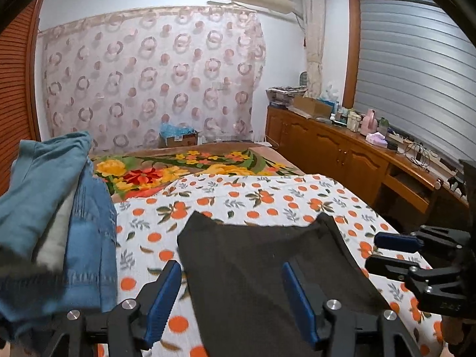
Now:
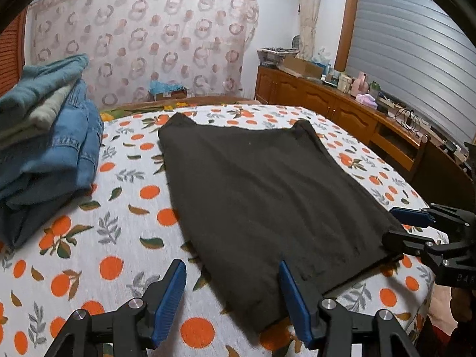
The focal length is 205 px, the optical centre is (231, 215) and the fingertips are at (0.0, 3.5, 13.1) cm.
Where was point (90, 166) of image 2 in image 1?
[112, 293]
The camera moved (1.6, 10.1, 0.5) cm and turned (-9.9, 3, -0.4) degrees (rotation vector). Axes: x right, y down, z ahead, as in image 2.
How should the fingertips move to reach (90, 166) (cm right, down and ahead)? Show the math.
In image 1: (112, 293)
Lens distortion: too large to triangulate
Estimated depth ≈ 17.6 cm
Right of the camera ≈ -15.0 cm
Down from the camera ≈ -5.2 cm
From the fingertips = (right, down, depth) - fingertips = (-15.0, -5.2, 17.6) - (0.0, 3.5, 13.1) = (-15.0, -8.7, 4.5) cm
Between the fingers? no
